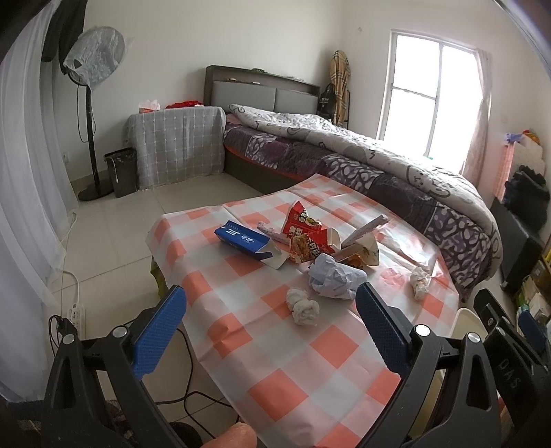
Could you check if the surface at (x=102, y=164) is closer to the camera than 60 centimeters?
no
